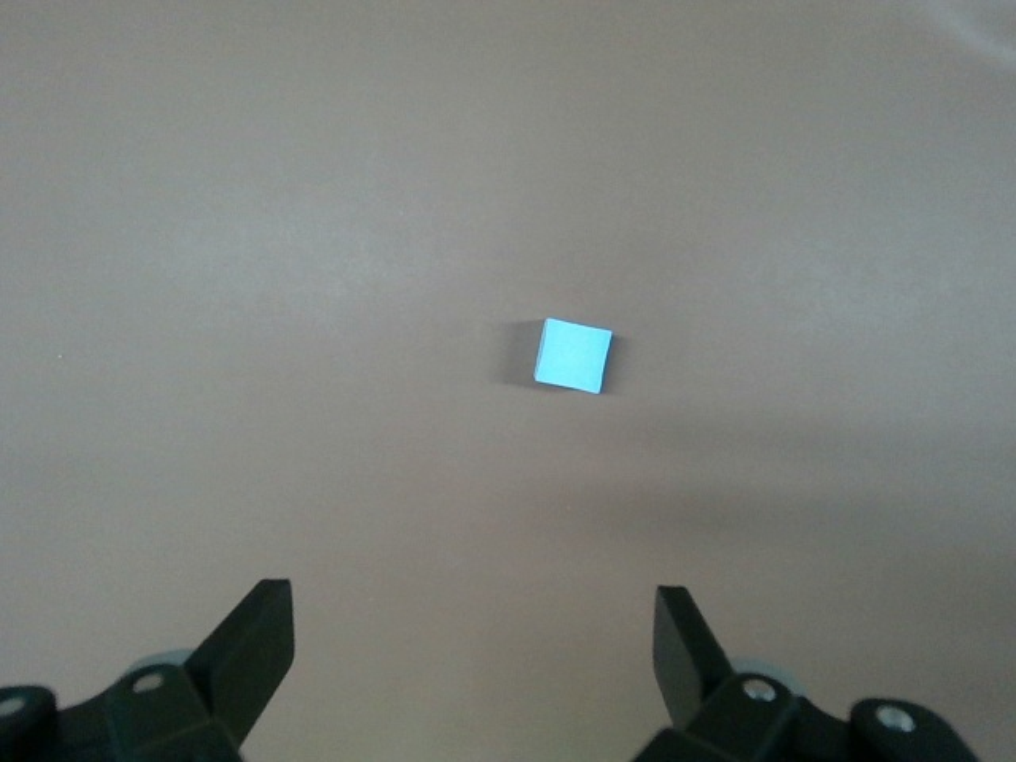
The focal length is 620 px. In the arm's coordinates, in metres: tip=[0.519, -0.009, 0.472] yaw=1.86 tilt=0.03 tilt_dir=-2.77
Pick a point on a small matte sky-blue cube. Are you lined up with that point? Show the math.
Small matte sky-blue cube: at (573, 350)
Going straight down, the gripper lands at: (505, 422)
Offset right in the image ≈ 0.067 m
Offset up in the image ≈ 0.073 m
Image right, in the arm's axes = (cos(yaw), sin(yaw)) = (cos(1.86), sin(1.86)) = (-0.285, 0.958)
Image up, in the arm's axes = (-sin(yaw), cos(yaw)) = (-0.958, -0.285)
Move = offset right × image right + offset up × image up = 0.067 × (-0.285, 0.958) + 0.073 × (-0.958, -0.285) = (-0.089, 0.043) m
Goal = tip + move = (0.519, -0.009) + (-0.089, 0.043) = (0.430, 0.034) m
Length of the move = √((-0.089)² + 0.043²) = 0.099 m
Lined up (within 0.02 m)? 0.099 ≥ 0.02, so no
